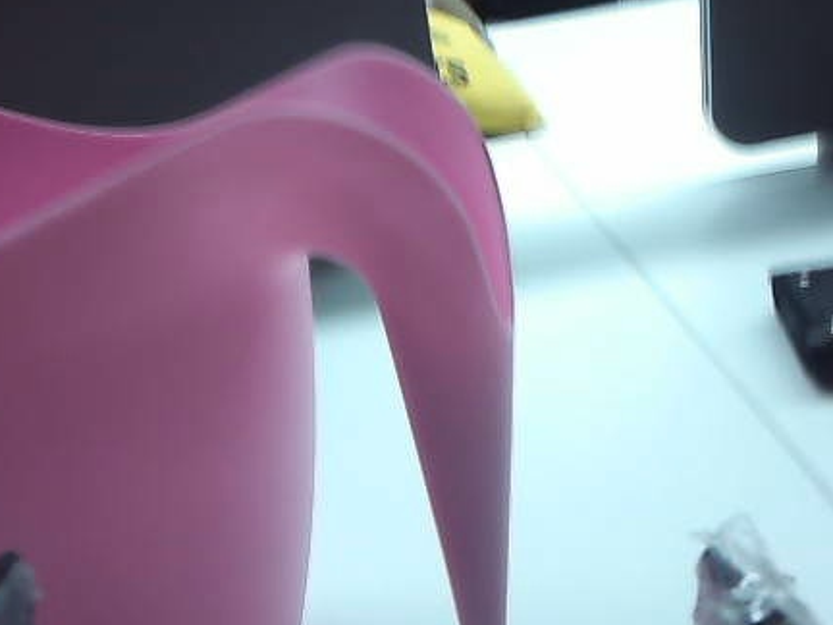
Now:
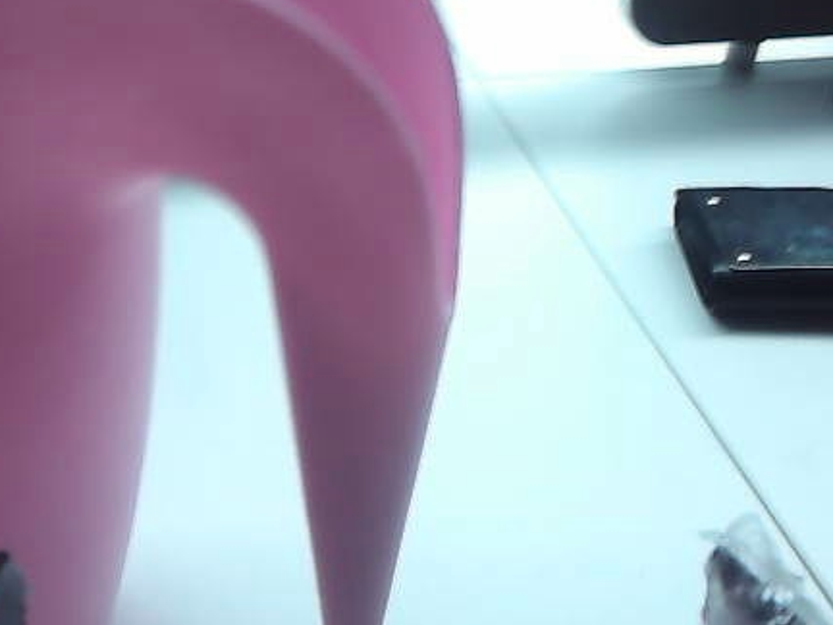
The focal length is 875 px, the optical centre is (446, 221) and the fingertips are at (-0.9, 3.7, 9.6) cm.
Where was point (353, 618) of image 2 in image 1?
[479, 604]
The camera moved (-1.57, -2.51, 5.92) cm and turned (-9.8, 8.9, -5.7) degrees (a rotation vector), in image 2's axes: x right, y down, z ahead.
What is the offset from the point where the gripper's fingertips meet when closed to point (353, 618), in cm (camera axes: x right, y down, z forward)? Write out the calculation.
Same point in image 1: (479, 604)
Lens distortion: small
Corrected for the turn = (479, 604) rotated by (9.8, -8.9, 5.7) degrees = (315, 434)
Parallax in y = 434 - 618 = -184 px
Pixels from centre = 434 - 221 = 213 px
Depth = (focal length * move down - pixels from centre * move ahead) / parallax = (875 * (-2.51) - 213 * 5.92) / (-184) = (-2196.25 - 1260.96) / (-184) = -3457.21 / (-184) = 18.8 cm
Right of the camera = (x - centre x) * depth / focal length = (353 - 446) * 18.8 / 875 = -2.0 cm
Down from the camera = (y - centre y) * depth / focal length = (618 - 221) * 18.8 / 875 = 8.5 cm
Offset = (right, down, depth) - fingertips = (-2.0, 8.5, 18.8) - (-0.9, 3.7, 9.6) = (-1.1, 4.8, 9.2) cm
Would the fingertips close on that exact spot? no
